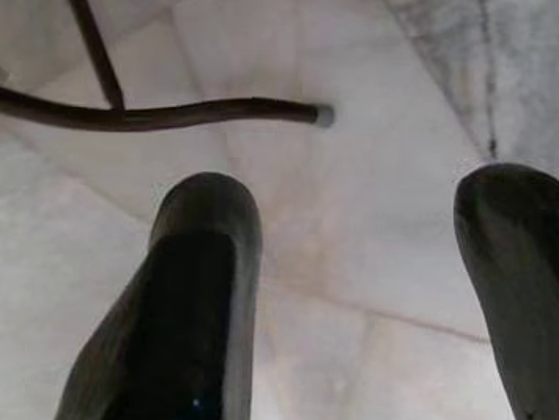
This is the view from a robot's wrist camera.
* **viewer distance to pixel <397, 236>:** 0.664 meters
* **dist pixel <348, 112> to pixel <397, 236>:** 0.149 meters
* **pixel <397, 128> camera depth:** 0.697 meters
* **measured depth of pixel <435, 68>:** 0.716 meters
* **viewer distance to pixel <120, 213>:** 0.679 meters
* **pixel <348, 112> depth (from camera):** 0.703 meters
* **distance from pixel <120, 213> to pixel <435, 68>:** 0.386 meters
* **pixel <477, 375> depth value:** 0.626 meters
